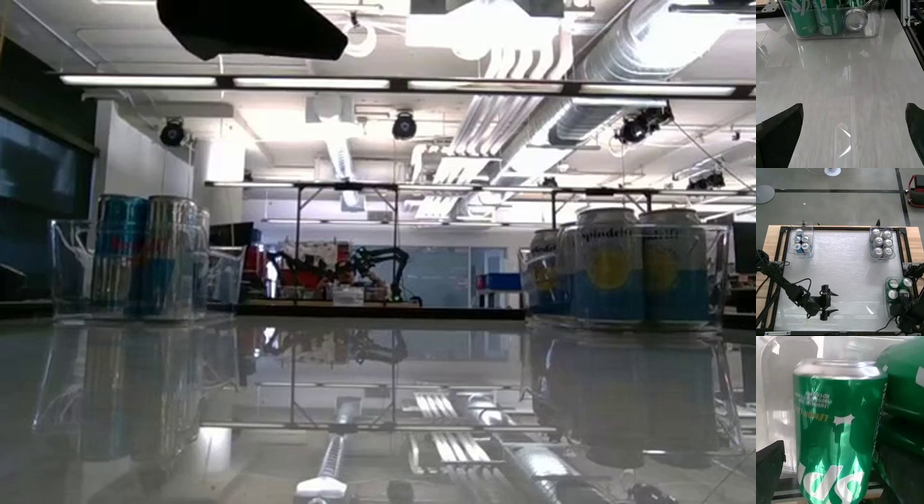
Distance of the upright green can near (838, 430) from the gripper fingertips? Roughly is fine.
4 cm.

